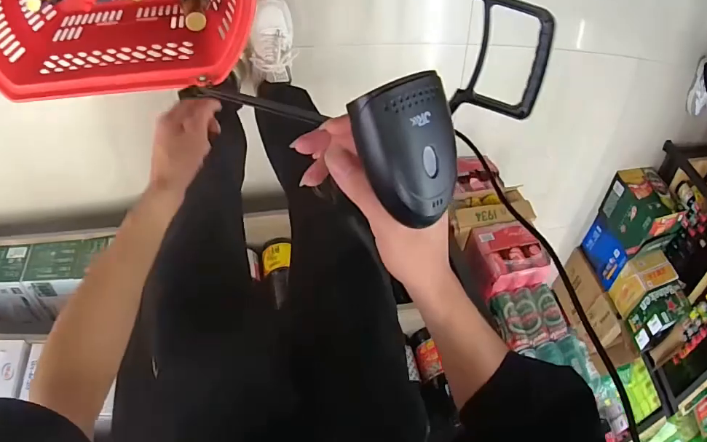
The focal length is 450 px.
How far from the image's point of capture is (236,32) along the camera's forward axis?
62.8cm

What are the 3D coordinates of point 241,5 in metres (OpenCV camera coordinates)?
(-0.151, -0.322, 0.600)

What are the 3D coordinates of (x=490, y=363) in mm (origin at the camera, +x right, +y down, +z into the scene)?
(124, 118, 359)

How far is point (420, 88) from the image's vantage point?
0.250m

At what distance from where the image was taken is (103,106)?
3.533 ft

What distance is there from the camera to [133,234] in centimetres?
40.2

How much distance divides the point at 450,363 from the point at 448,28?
2.883ft

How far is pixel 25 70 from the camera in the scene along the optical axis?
0.569m

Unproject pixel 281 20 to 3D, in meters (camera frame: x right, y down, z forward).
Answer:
(-0.132, -0.424, 0.879)

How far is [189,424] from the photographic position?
44.2 cm

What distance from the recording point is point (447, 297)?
33.1 cm

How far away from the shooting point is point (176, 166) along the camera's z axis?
0.448m

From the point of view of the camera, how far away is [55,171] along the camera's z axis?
1088 millimetres
